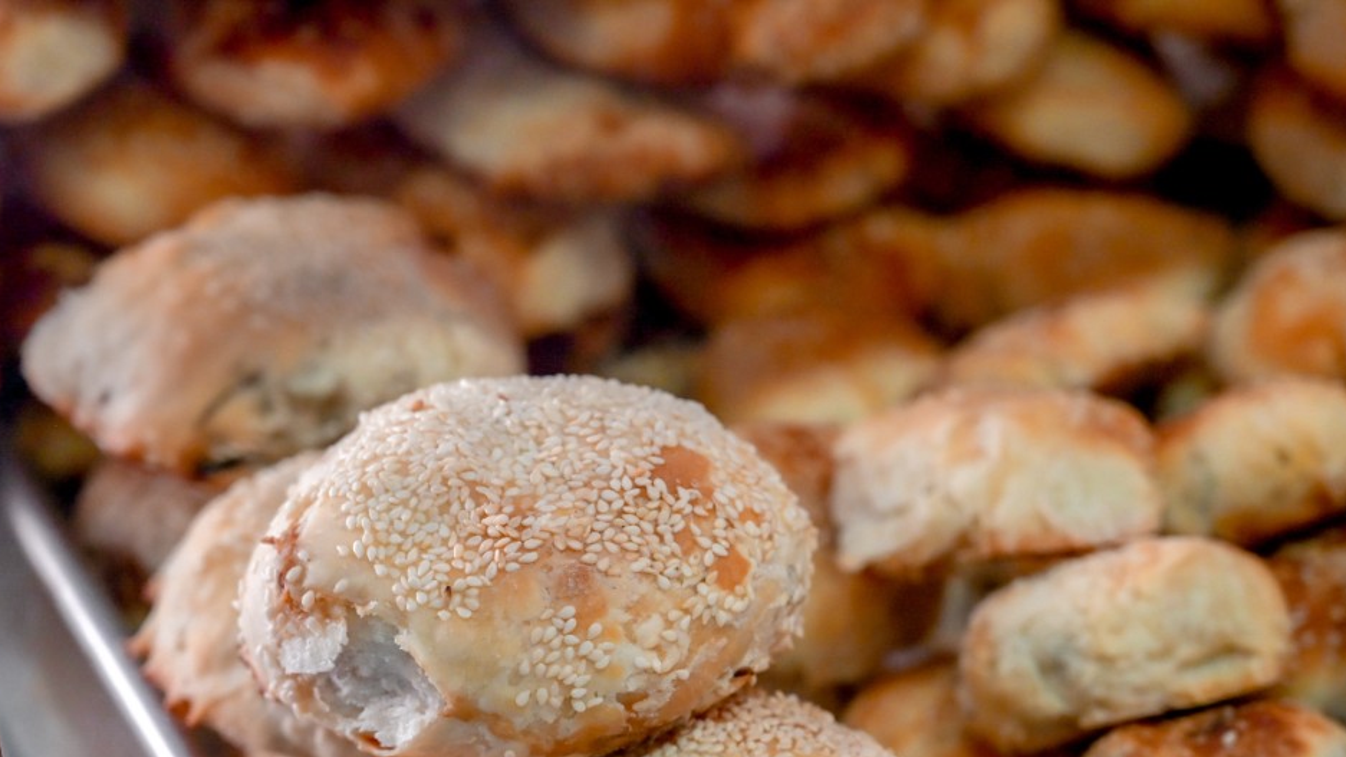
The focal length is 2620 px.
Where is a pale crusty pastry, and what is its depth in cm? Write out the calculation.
Position in the image: (525, 572)
Opposite edges: (242, 611), (815, 533)
Span in the image = sqrt((815 - 242)^2 + (611 - 533)^2) = 578 px
Real span ≈ 9.5 cm
Depth = focal length * real span / span in the image = 2620 * 9.5 / 578 = 43.1 cm
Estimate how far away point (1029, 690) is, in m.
0.514
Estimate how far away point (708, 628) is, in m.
0.434
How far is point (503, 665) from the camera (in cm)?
41.8
